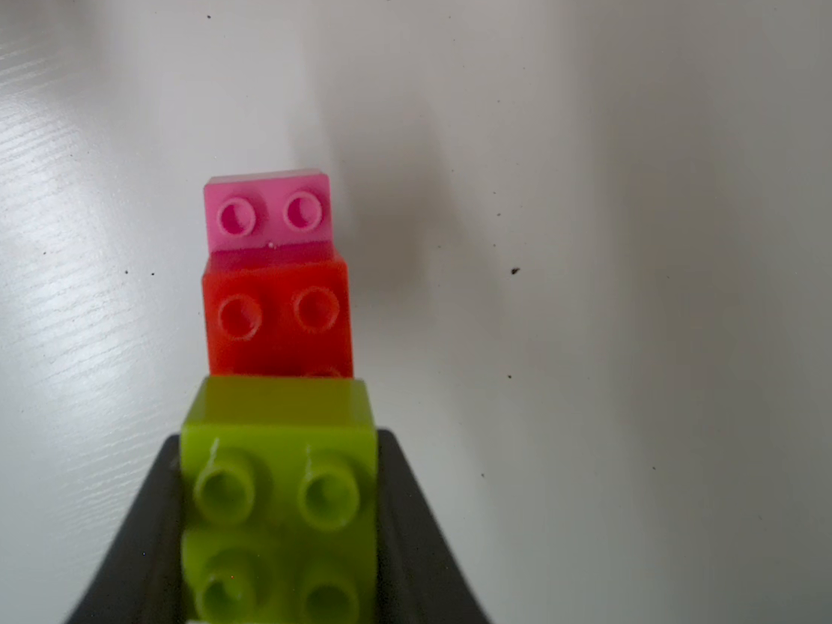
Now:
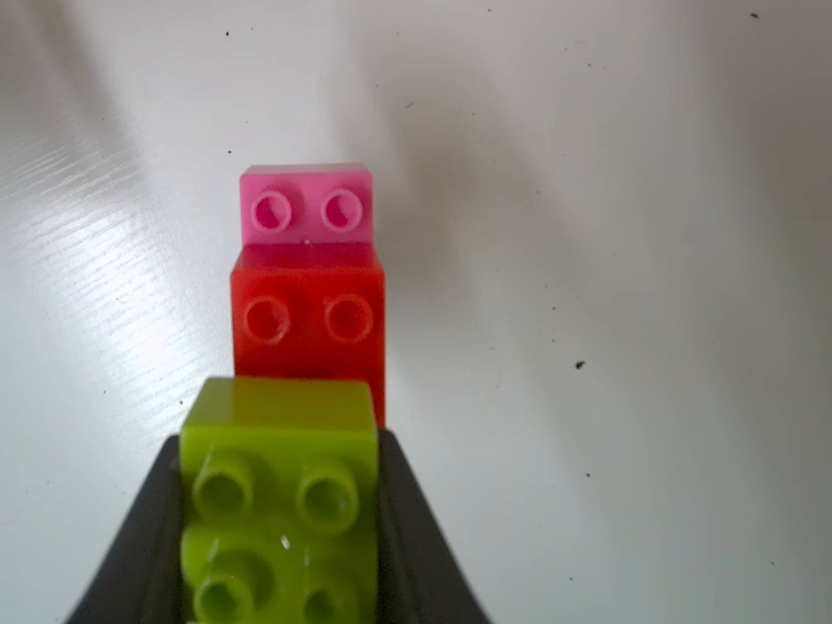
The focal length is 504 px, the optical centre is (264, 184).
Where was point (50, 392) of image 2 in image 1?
out of view
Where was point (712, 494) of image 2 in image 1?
[604, 401]
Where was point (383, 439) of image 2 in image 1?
on the gripper
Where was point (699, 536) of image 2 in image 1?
[589, 439]
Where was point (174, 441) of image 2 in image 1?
on the gripper
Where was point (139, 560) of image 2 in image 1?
on the gripper
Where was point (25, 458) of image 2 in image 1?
out of view
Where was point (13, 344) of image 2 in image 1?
out of view
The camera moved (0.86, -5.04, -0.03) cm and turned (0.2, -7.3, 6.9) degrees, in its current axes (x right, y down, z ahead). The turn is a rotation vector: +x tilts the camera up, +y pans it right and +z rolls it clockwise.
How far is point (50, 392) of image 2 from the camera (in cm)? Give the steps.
Match in image 1: out of view, so can't triangulate
Depth ≈ 23.2 cm
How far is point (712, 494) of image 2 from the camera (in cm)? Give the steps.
Match in image 1: (604, 401)
Lens distortion: small, but non-square pixels can throw off triangulation
Depth ≈ 22.0 cm
